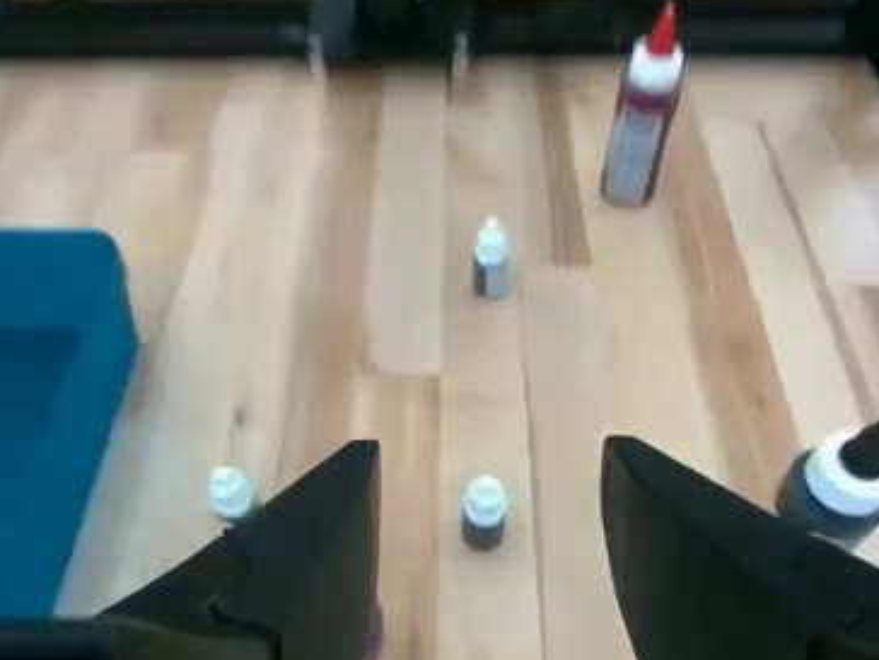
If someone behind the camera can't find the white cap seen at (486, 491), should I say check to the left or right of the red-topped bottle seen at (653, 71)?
left
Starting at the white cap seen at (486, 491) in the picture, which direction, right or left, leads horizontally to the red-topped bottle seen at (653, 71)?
right
